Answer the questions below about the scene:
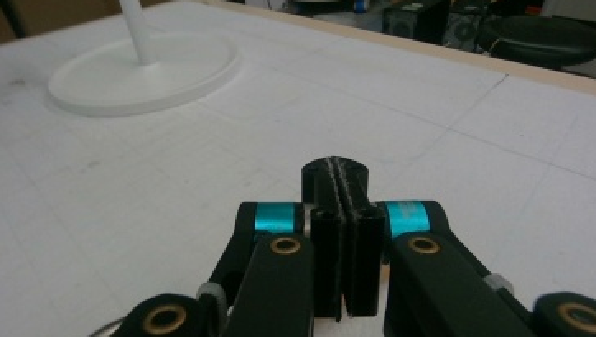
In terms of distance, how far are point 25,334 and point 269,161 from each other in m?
0.164

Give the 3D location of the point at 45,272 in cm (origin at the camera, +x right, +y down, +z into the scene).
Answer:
(-13.8, 5.7, 19.2)

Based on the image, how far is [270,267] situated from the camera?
61 millimetres

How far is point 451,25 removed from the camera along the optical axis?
5.310 feet

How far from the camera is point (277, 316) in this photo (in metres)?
0.051

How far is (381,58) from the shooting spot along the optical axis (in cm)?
39.2

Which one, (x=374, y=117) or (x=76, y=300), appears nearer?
(x=76, y=300)

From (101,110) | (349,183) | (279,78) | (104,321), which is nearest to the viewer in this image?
(349,183)

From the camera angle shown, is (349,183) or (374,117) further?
(374,117)

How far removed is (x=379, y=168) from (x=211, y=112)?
0.535 ft

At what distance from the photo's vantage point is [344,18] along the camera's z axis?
8.928 ft

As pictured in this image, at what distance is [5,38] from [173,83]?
169.5 centimetres

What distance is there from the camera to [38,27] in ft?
4.998

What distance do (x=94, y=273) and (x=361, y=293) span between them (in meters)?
0.170

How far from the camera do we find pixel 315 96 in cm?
33.3

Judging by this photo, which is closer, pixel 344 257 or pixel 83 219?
pixel 344 257

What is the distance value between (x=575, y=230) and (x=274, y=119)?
21.7cm

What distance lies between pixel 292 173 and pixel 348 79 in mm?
153

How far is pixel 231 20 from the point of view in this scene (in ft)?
1.812

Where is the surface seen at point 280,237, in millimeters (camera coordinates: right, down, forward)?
(-3, 14, 70)

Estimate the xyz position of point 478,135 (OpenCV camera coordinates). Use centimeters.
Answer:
(13.3, -2.4, 26.5)

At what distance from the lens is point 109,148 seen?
28.6cm

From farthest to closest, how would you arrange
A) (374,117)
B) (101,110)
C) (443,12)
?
(443,12), (101,110), (374,117)
